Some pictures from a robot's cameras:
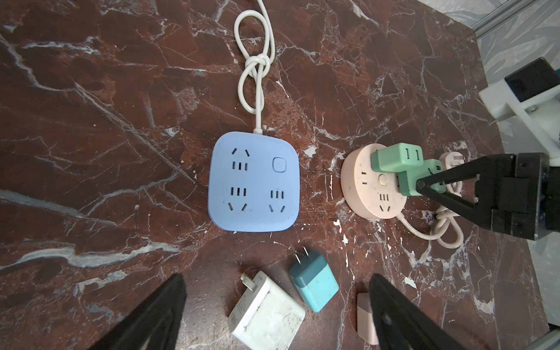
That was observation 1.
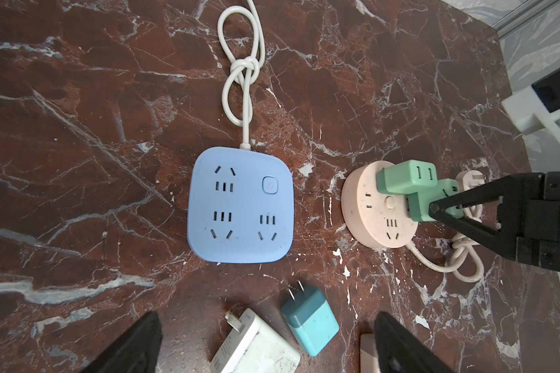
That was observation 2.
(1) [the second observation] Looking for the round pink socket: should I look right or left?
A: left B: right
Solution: B: right
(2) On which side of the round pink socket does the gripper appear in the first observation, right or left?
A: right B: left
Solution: B: left
